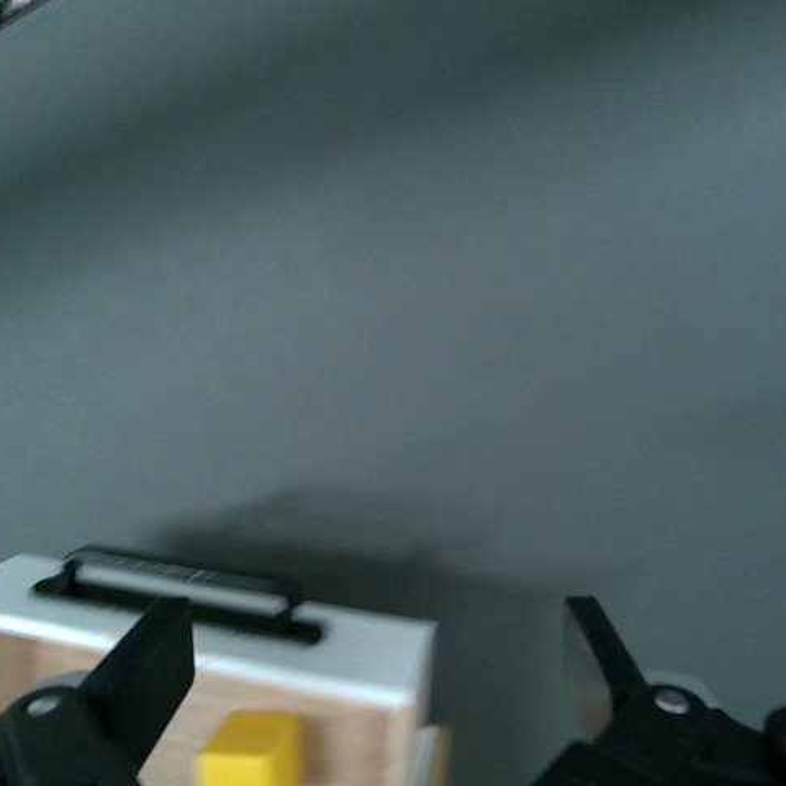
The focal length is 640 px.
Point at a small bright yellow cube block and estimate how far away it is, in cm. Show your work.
Pixel: (256, 749)
Endpoints: (205, 748), (300, 748)
Size in pixels = 300 - 205 = 95 px
Actual size ~ 6.6 cm
Depth = focal length * actual size / size in pixels = 640 * 6.6 / 95 = 44.5 cm
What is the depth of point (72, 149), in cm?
49.0
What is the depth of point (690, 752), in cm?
9.2
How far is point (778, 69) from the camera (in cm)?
40.5
